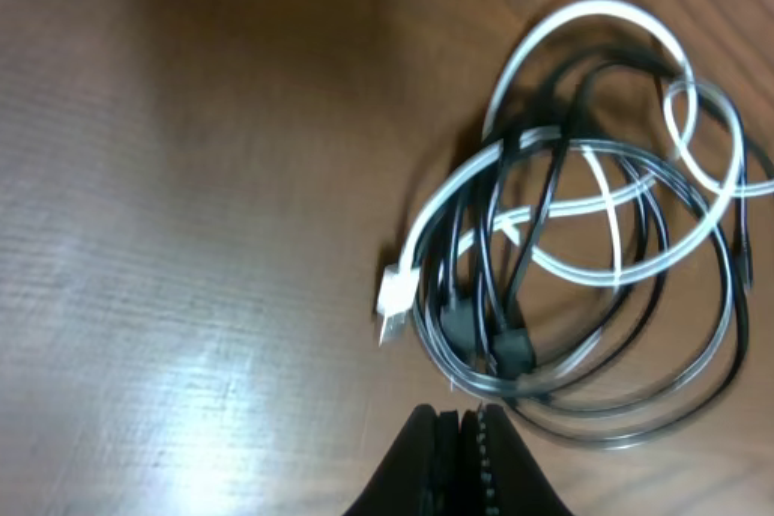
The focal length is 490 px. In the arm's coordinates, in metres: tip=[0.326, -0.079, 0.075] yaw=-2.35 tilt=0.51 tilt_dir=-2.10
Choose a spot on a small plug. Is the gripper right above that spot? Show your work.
Small plug: pixel (400, 280)
Where the gripper would land: (336, 282)
Gap right in the image ~ 0.020 m
Gap up in the image ~ 0.000 m
Image right, in the arm's axes = (cos(yaw), sin(yaw)) = (cos(-2.35), sin(-2.35)) = (-0.703, -0.711)
Image up, in the arm's axes = (-sin(yaw), cos(yaw)) = (0.711, -0.703)
Move = gap right * image right + gap up * image up = 0.020 * (-0.703, -0.711) + 0.000 * (0.711, -0.703) = (-0.014, -0.014) m
Goal = tip + move = (0.326, -0.079) + (-0.014, -0.014) = (0.312, -0.093) m
Distance to move = sqrt((-0.014)**2 + (-0.014)**2) = 0.01980 m
Lined up (within 0.02 m)? 0.01980 < 0.02, so yes
